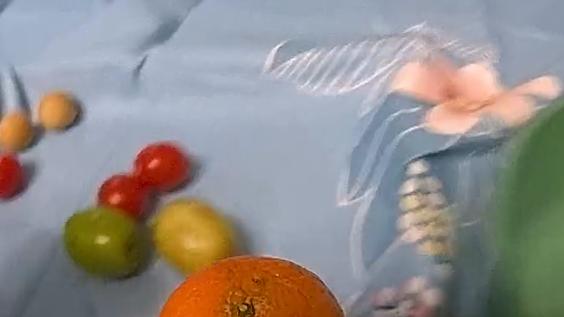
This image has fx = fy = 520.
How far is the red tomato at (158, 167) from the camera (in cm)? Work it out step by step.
Physical size ≈ 3.0 cm
Endpoints: (134, 167), (190, 167)
Apparent size = 190 - 134 = 56 px
Distance = focal length × physical size / apparent size = 520 × 3.0 / 56 = 27.9 cm
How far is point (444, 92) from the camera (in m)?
0.282
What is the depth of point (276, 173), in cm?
28.4
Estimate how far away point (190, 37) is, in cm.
36.3
